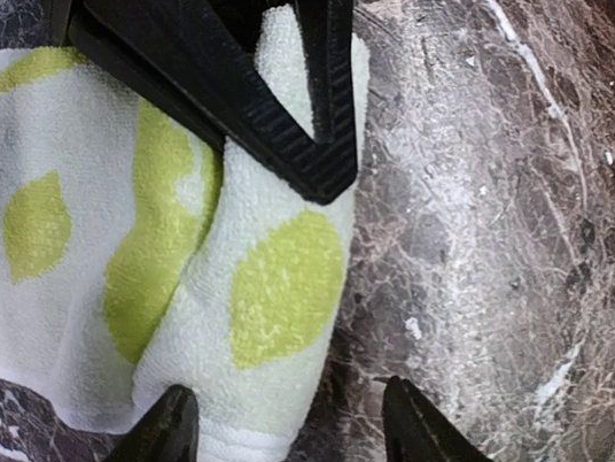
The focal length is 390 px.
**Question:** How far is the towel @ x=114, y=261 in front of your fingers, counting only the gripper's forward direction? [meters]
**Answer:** 0.028

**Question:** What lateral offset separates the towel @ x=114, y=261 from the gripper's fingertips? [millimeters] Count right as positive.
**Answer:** -52

